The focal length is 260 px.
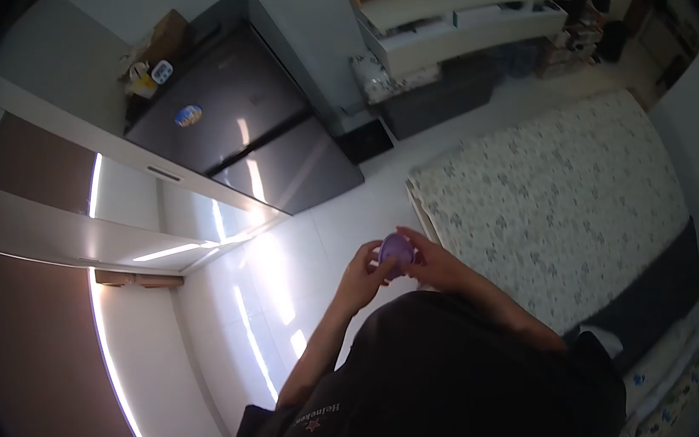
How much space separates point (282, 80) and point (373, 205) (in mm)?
1009

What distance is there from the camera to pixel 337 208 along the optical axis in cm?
164.6

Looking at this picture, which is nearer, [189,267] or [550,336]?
[550,336]

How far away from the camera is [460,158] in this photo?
912 millimetres

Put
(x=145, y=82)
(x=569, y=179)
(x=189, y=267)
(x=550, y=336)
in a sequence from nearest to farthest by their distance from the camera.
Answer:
1. (x=550, y=336)
2. (x=145, y=82)
3. (x=569, y=179)
4. (x=189, y=267)

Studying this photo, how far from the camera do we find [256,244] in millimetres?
1719

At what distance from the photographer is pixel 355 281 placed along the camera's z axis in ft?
1.457

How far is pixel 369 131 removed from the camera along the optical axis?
1.592 m

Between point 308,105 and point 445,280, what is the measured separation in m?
0.757

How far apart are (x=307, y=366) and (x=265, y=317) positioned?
1.370 metres

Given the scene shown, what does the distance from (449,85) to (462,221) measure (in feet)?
3.073

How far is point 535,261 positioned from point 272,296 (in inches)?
59.26

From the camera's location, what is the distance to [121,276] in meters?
1.285

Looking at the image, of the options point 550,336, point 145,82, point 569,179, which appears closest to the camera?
point 550,336

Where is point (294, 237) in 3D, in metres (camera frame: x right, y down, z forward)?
(-0.349, 0.122, 1.646)

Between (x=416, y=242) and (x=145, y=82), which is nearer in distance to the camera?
(x=416, y=242)

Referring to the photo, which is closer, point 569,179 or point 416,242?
point 416,242

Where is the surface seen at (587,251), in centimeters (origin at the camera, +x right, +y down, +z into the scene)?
(91.7, 11.8, 68.8)

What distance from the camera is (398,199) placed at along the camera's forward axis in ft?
5.159

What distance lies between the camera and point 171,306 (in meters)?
1.740

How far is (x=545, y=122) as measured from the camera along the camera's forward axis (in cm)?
83.4

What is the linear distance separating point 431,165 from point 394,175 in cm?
64.3

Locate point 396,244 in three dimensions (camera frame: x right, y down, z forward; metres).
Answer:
(0.082, 0.044, 0.451)
